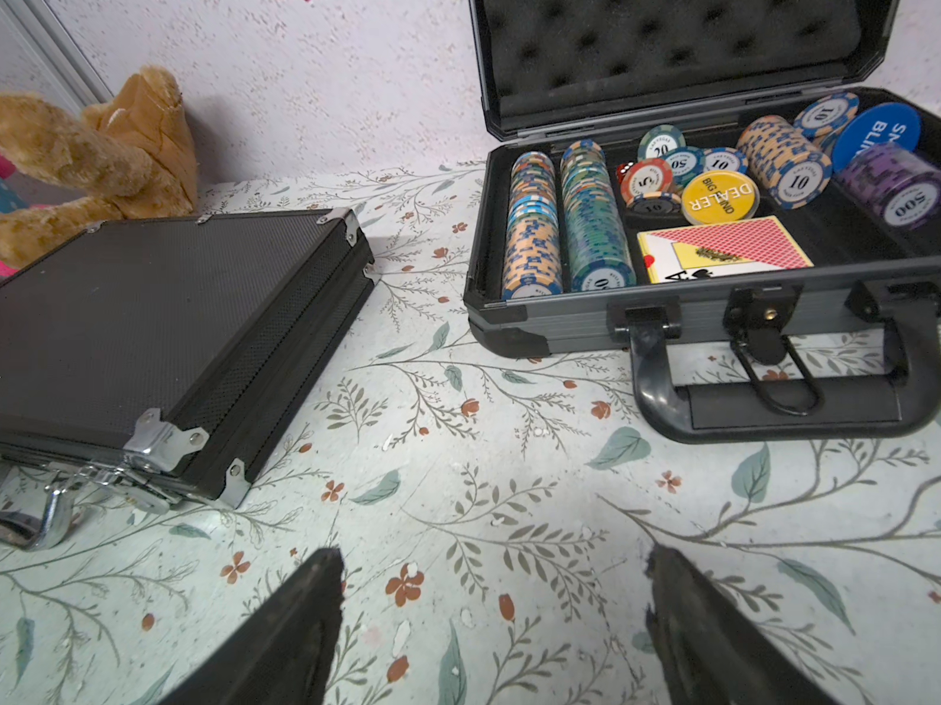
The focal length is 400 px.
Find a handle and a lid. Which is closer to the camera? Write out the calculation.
Handle: at (882, 405), depth ≈ 18.1 cm
Lid: at (574, 60), depth ≈ 35.0 cm
Comparison: 18.1 < 35.0
Closer: handle
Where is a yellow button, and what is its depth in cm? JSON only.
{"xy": [720, 195], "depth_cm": 29.0}
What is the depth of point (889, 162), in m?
0.26
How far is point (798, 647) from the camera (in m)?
0.15
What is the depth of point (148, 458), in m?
0.18
